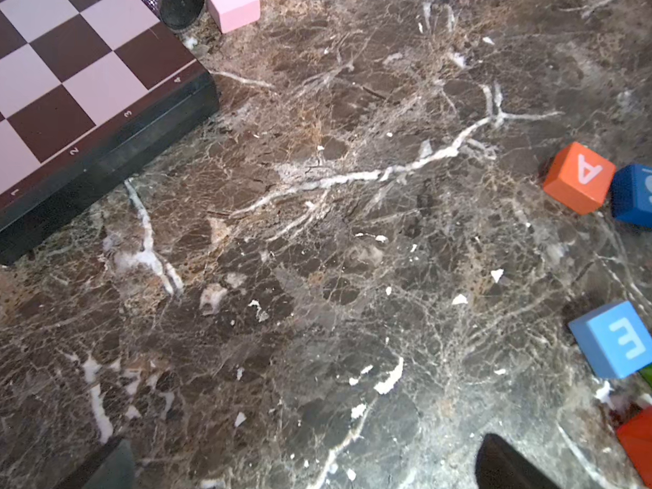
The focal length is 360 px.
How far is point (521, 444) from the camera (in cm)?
18.1
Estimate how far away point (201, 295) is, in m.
0.190
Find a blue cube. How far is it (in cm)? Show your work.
Pixel: (619, 348)
Edges: (586, 357), (642, 323)
Apparent span = sqrt((642 - 586)**2 + (357 - 323)**2) = 66 px
Physical span ~ 3.3 cm
Distance = focal length * physical span / apparent span = 360 * 3.3 / 66 = 18.0 cm
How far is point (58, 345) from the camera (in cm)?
17.8
